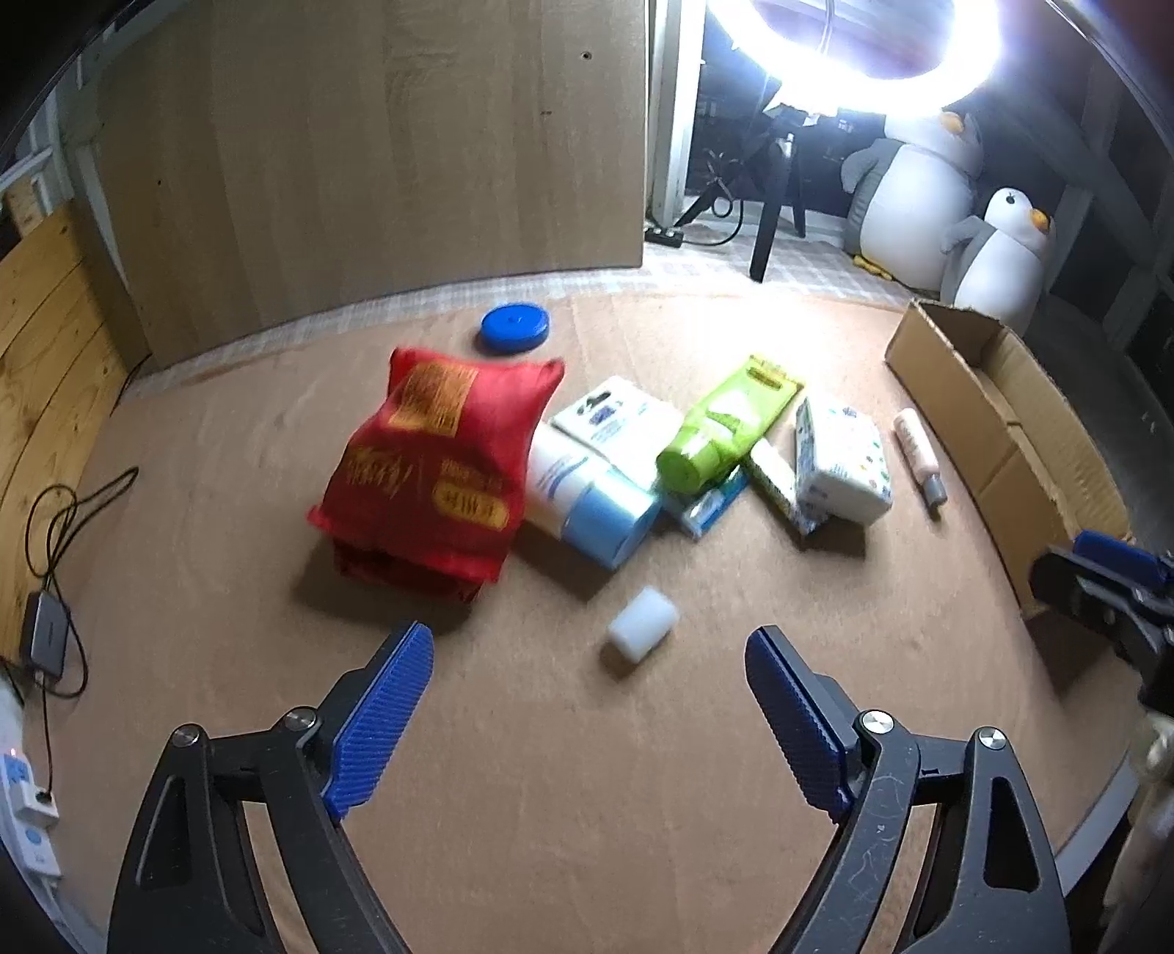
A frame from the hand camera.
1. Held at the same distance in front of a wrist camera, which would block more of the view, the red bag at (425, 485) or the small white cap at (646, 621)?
the red bag
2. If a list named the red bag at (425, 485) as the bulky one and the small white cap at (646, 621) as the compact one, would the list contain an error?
no
